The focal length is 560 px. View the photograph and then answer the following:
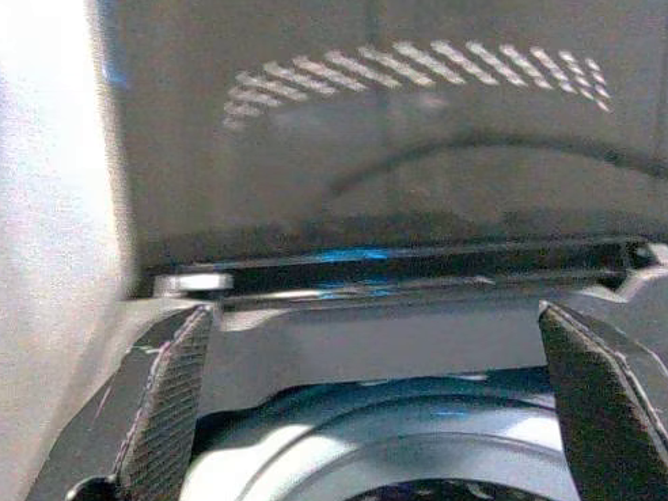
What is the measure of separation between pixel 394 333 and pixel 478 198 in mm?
115

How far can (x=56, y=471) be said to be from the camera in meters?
0.065

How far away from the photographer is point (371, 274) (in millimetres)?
377

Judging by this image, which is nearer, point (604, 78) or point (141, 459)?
point (141, 459)

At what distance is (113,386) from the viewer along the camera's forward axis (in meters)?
0.078

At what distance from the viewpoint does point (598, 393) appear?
0.088 metres

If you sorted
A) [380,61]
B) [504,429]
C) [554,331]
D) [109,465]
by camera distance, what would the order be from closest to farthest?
[109,465] < [554,331] < [380,61] < [504,429]

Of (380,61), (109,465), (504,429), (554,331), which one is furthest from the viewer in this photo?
(504,429)

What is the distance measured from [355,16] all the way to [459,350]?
8.96 inches

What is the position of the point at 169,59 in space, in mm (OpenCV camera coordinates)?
(-104, -120, 342)

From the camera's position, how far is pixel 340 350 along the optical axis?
0.372 m

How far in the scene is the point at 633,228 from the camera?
41.1 centimetres

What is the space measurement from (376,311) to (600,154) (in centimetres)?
19.4

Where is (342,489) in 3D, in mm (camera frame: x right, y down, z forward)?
(7, 191, 440)

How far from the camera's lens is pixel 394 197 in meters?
0.390

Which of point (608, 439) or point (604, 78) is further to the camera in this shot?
point (604, 78)

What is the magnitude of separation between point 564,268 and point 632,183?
0.254 feet

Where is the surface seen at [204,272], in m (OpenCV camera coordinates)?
(-0.088, 0.015, 0.371)

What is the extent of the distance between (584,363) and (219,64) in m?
0.311

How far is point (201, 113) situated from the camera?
35.4cm

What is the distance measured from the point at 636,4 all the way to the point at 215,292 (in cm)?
33.2

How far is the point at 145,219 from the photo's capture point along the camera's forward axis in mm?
368

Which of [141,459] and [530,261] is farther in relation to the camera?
[530,261]
